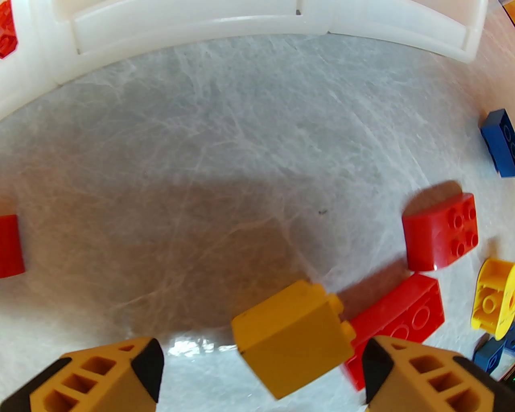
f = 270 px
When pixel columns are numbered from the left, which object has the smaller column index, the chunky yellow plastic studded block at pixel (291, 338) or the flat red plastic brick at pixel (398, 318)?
the chunky yellow plastic studded block

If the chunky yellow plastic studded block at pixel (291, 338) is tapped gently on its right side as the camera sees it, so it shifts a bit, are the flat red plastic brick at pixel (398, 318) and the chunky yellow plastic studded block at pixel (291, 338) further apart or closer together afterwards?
further apart

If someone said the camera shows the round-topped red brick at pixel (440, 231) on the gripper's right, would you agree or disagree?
agree

